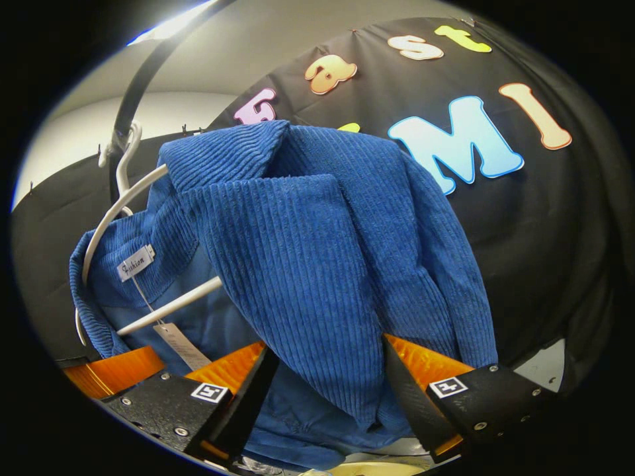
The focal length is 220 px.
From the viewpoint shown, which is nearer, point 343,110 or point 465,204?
point 465,204

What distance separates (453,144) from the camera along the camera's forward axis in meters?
0.522

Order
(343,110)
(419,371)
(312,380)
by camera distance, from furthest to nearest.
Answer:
1. (343,110)
2. (312,380)
3. (419,371)

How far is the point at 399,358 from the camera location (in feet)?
0.324

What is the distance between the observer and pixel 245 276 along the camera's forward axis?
10.3 cm

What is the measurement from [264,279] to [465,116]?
78.5cm

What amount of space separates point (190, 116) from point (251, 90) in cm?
103.3

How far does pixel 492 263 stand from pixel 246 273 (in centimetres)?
74.8

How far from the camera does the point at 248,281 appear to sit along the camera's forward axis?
10.4cm

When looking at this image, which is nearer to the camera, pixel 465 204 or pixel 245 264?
pixel 245 264

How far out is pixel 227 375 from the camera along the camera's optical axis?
0.080m

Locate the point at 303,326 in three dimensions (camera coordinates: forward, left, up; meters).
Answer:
(0.105, 0.008, -0.053)

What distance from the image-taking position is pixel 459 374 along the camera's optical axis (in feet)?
0.214

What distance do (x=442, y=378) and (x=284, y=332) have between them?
0.290 ft

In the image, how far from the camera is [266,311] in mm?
105

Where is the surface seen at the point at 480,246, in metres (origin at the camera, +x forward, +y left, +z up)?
(0.546, -0.532, -0.027)

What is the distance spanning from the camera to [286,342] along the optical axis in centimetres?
10.4
